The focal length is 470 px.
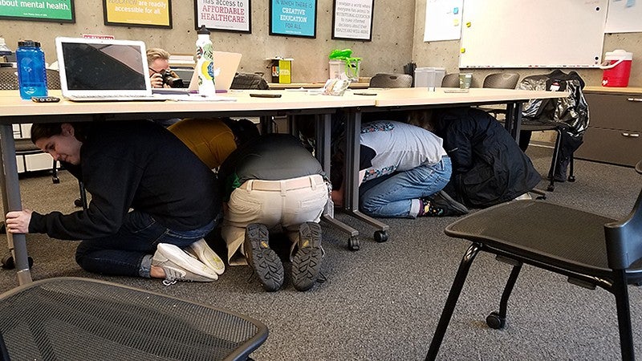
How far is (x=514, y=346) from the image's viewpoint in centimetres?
139

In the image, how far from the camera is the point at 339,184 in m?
2.69

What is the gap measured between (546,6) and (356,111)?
12.1 ft

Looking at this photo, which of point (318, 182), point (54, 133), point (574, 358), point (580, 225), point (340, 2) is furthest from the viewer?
point (340, 2)

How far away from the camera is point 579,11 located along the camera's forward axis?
465 cm

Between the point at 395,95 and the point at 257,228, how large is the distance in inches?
46.6

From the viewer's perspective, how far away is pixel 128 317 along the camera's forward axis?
0.72 metres

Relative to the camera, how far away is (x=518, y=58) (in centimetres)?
518

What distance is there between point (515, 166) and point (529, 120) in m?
1.11

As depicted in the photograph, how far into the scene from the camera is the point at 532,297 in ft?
5.62

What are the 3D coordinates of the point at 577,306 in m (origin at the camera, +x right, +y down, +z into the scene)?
(0.91, 0.44, 1.65)

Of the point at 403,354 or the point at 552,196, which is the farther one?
the point at 552,196

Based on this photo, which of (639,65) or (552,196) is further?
(639,65)

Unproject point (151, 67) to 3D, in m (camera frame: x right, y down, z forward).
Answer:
(-1.12, -0.74, 3.09)

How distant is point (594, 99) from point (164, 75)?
12.2 ft

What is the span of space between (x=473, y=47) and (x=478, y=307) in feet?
15.2

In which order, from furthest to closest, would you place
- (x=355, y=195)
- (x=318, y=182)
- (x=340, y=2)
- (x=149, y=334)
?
(x=340, y=2)
(x=355, y=195)
(x=318, y=182)
(x=149, y=334)

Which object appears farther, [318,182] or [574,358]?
[318,182]

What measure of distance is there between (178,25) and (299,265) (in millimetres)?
3685

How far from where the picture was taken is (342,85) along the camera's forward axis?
7.77 feet

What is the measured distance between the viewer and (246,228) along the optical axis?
5.94ft

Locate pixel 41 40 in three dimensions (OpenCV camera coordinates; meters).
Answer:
(-2.42, -1.21, 4.04)

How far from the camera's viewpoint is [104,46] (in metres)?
1.64
